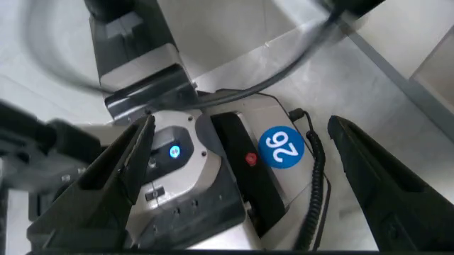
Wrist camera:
[INFO] the round blue sticker at (285, 147) width, estimated (cm): 9.6
[INFO] nearer of the pale casing at (206, 164) and the red button at (250, 159): pale casing
[INFO] the round blue sticker at (285, 147) depth value (cm): 50.1
